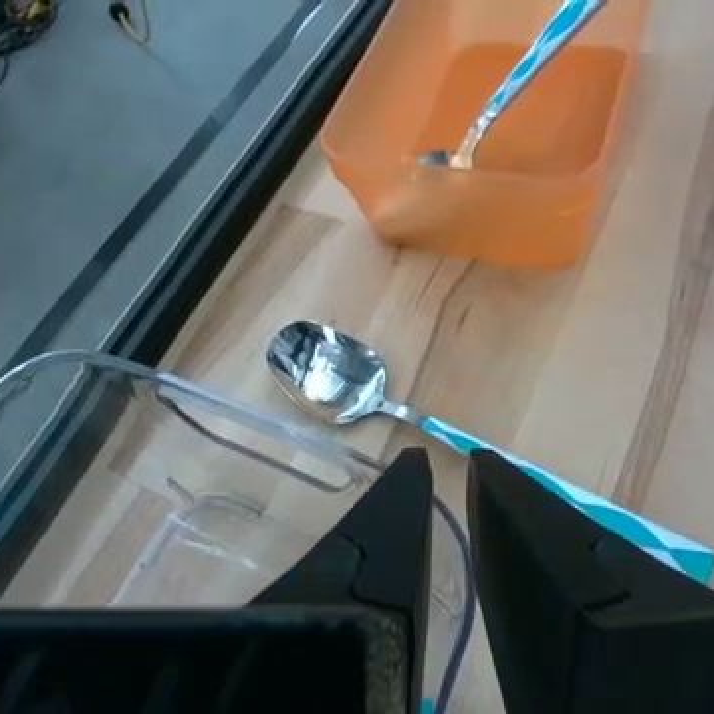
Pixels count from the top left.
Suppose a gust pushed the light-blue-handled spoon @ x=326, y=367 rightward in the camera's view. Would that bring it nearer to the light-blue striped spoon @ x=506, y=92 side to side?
yes
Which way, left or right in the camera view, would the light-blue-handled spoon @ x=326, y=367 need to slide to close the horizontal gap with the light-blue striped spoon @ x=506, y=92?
right
